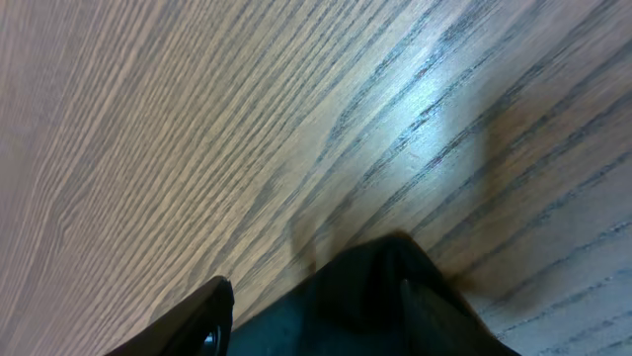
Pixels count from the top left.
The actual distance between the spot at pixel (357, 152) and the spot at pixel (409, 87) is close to 2.6 centimeters.
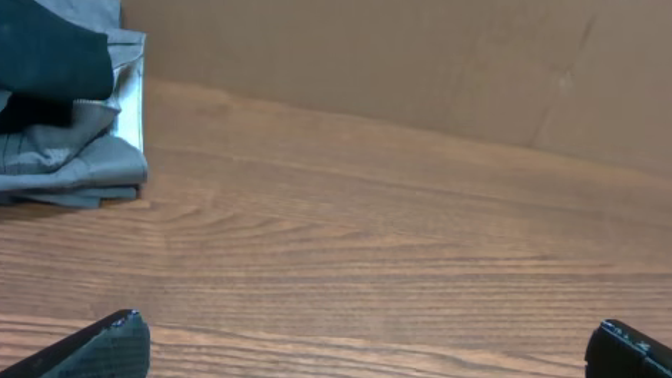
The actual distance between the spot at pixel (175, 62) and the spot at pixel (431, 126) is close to 33.9 centimeters.
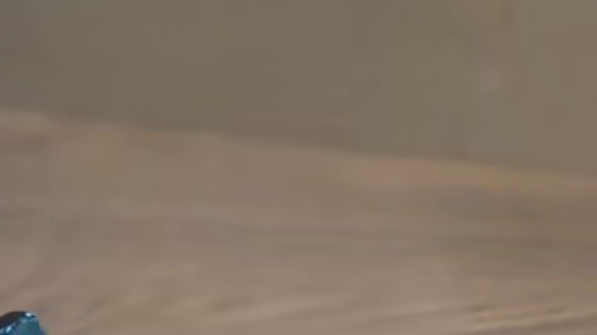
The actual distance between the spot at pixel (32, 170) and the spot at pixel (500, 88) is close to 46.7 centimeters.
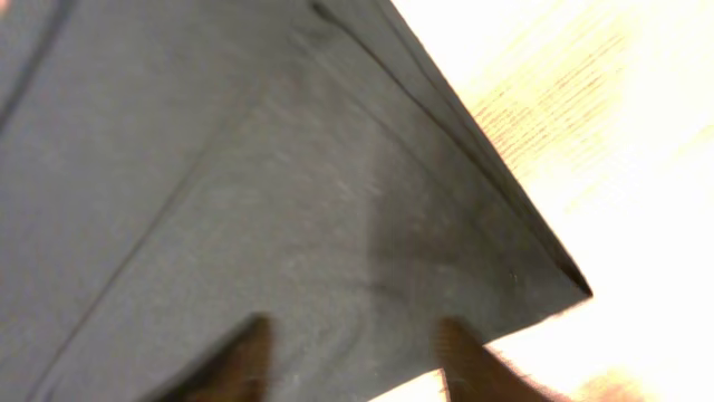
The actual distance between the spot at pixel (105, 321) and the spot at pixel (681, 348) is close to 33.2 centimeters.
